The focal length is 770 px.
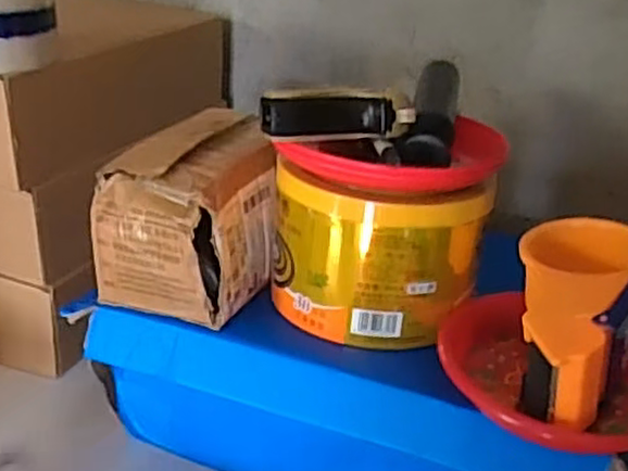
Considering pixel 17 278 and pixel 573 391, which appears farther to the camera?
pixel 17 278

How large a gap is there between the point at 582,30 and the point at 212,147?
31.7 cm

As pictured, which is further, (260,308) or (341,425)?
(260,308)

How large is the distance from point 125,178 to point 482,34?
34.1 centimetres

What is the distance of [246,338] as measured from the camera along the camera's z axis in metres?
0.476

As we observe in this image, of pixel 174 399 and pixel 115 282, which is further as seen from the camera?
pixel 174 399

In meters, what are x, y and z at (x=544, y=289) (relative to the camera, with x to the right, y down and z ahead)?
(0.129, 0.030, 0.423)

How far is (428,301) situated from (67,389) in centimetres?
30.0

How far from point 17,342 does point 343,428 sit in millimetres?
301

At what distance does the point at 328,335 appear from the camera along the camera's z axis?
0.468m

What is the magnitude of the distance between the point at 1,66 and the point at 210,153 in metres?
0.148

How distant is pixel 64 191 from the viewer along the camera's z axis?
58.1 cm

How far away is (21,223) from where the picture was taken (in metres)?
0.562

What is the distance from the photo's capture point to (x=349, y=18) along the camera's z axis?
0.695 meters

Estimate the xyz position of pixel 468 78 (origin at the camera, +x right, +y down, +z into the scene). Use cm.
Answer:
(13.3, -13.4, 66.2)

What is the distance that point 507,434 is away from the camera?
0.404m

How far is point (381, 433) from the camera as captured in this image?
435 mm

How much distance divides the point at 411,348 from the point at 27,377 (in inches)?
12.65

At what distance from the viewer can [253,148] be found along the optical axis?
0.498 m

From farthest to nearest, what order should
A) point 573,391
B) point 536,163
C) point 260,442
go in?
point 536,163
point 260,442
point 573,391

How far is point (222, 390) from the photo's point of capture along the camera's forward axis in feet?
1.540

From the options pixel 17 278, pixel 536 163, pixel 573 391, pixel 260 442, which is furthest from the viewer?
pixel 536 163

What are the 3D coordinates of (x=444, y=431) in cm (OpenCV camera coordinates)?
(7.3, 11.0, 42.0)
